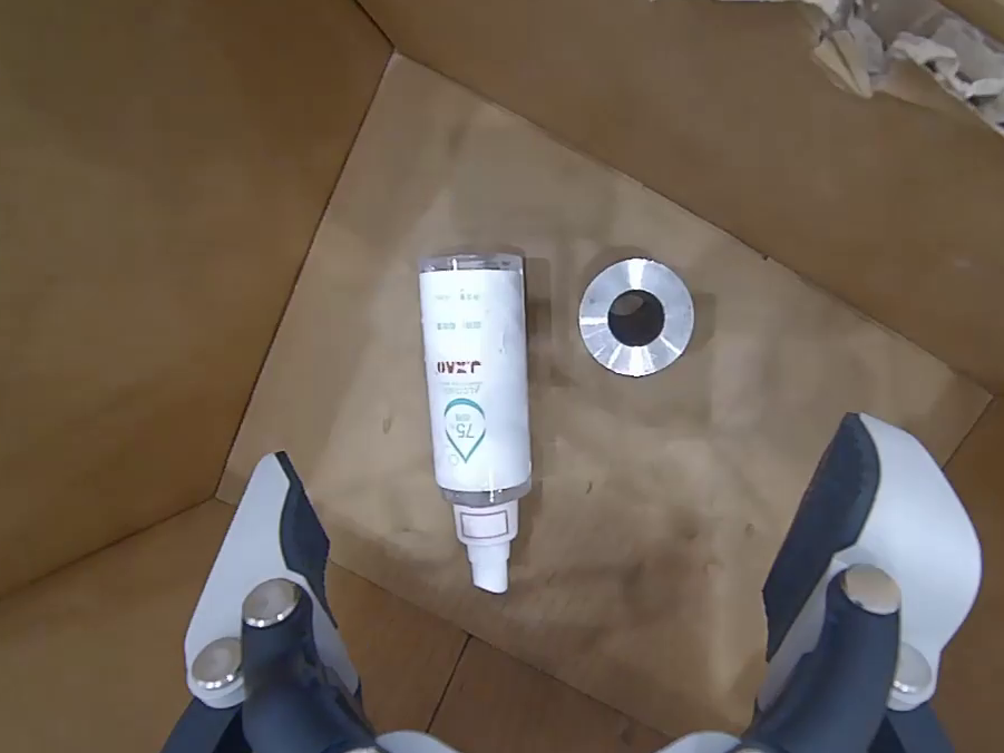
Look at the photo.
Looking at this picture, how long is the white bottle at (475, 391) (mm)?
137
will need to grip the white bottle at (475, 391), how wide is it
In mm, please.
37
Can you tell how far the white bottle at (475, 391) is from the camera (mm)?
205
